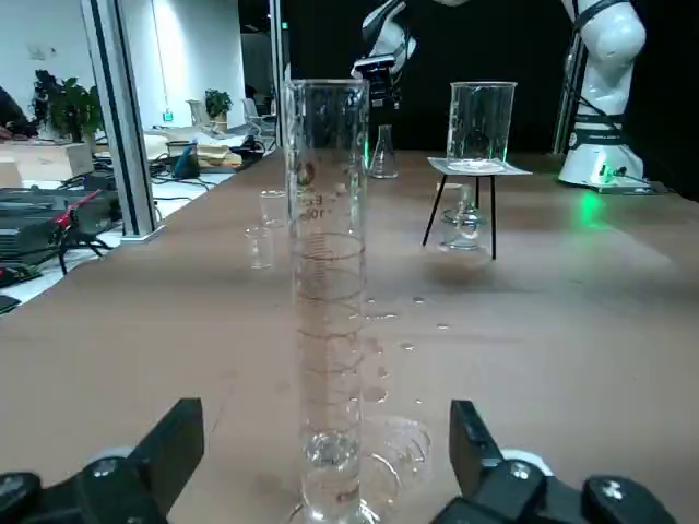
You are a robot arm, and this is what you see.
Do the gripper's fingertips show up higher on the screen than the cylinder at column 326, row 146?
no
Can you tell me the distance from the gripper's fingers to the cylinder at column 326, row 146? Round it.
roughly 4 in
